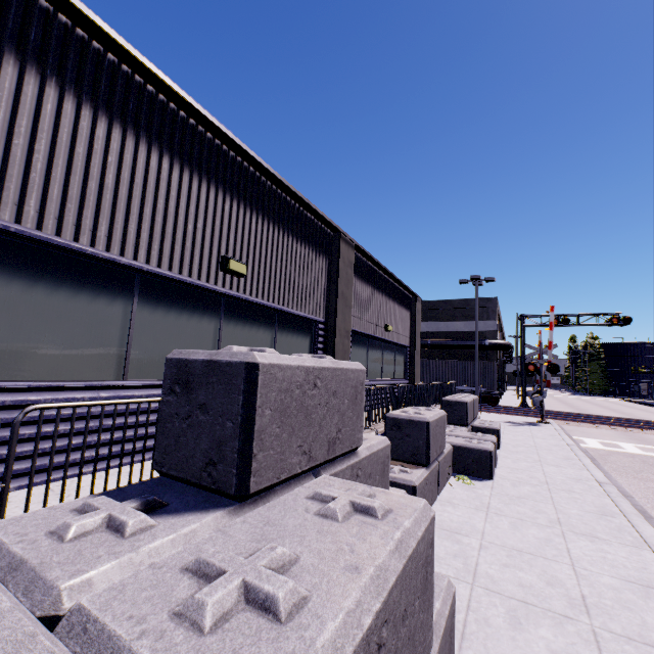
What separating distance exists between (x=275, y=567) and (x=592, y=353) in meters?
95.7

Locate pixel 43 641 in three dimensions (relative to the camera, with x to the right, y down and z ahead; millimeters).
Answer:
(-908, 1006, 1047)

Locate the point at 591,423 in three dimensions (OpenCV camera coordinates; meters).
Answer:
(17.67, 6.46, 21.88)

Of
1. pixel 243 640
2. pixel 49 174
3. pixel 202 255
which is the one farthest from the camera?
pixel 202 255

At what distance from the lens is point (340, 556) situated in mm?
1610

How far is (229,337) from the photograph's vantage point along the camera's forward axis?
5.77m

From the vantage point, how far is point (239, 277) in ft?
18.9

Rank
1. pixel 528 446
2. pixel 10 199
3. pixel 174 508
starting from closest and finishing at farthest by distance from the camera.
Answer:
pixel 174 508, pixel 10 199, pixel 528 446

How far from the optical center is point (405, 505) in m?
2.27

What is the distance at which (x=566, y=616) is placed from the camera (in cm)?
386

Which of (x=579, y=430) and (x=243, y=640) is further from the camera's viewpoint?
(x=579, y=430)

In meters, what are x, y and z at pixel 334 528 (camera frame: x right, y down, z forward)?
(0.04, 1.16, 1.88)

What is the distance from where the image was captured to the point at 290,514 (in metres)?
2.04

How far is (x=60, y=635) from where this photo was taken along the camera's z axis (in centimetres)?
115

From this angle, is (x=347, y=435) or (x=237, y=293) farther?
(x=237, y=293)

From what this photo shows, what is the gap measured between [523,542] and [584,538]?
4.14 ft

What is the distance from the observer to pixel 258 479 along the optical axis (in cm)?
221

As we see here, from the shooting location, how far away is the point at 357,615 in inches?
50.2

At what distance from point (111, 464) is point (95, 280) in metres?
2.23

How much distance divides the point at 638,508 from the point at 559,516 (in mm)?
3035

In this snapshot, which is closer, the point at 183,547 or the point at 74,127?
the point at 183,547

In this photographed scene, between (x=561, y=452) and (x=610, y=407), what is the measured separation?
40.1 m

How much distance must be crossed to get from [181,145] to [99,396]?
3.68 metres
